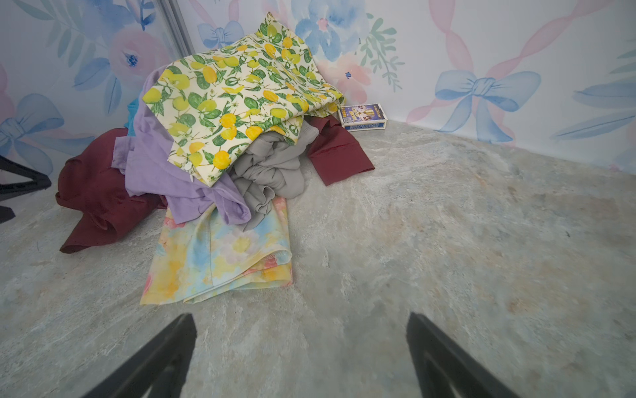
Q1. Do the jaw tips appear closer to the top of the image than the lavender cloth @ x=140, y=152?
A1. no

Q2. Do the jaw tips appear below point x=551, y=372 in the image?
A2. no

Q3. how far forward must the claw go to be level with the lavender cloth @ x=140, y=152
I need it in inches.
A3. 10.5

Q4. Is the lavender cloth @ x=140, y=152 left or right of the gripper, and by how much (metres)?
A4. left: 0.235

